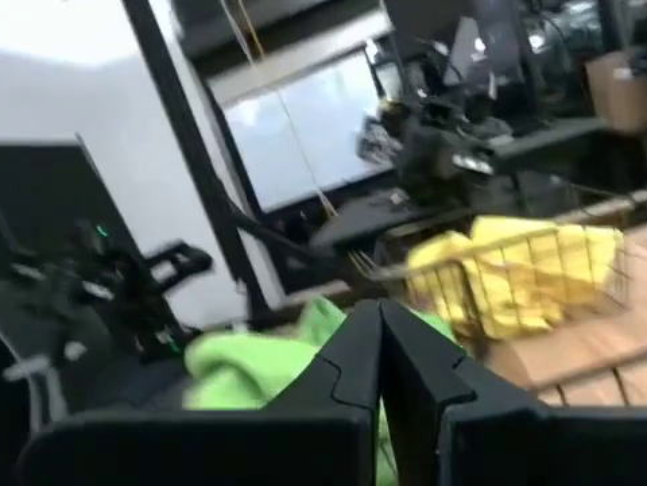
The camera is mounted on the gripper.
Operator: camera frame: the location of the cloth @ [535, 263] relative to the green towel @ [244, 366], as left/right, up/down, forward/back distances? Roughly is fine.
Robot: 30 cm right, 8 cm up, 15 cm forward
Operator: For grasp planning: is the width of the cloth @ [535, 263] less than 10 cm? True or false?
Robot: false
